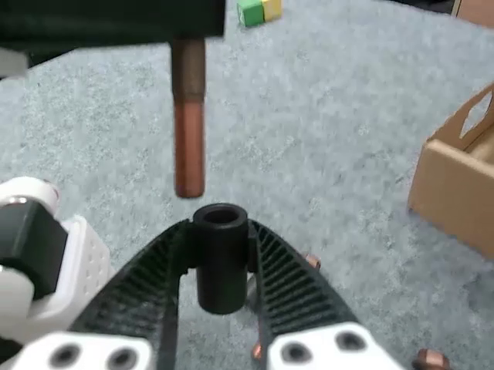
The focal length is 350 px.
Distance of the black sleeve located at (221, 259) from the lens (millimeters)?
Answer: ~124 millimeters
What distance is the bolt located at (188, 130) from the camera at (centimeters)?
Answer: ~10.5 centimeters
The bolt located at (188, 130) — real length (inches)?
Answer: ~1.9 inches
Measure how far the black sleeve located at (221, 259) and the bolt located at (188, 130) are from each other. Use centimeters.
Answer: ~4.7 centimeters
